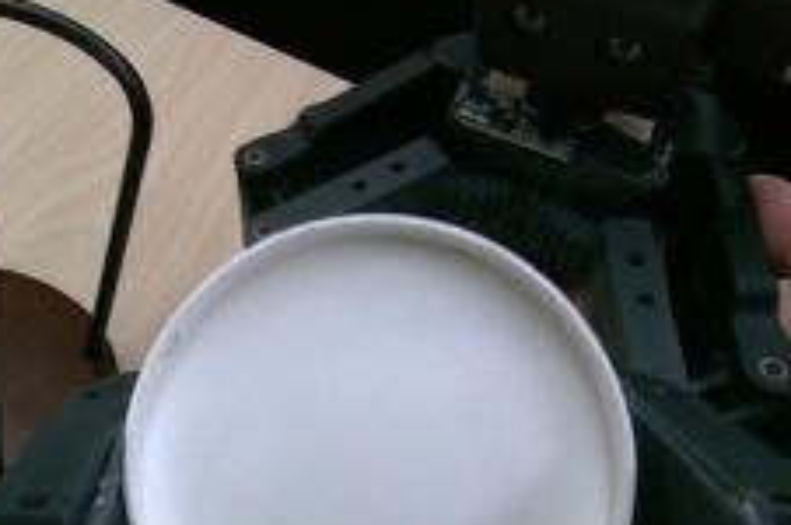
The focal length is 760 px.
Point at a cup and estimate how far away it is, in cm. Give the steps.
Position in the image: (379, 453)
Opposite edges: (127, 467), (631, 467)
Span in the image = 631 - 127 = 504 px
Actual span ~ 5.0 cm
Distance = focal length * actual span / span in the image = 760 * 5.0 / 504 = 7.5 cm
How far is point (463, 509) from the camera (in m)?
0.077
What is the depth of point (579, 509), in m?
0.075
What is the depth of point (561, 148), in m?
0.160
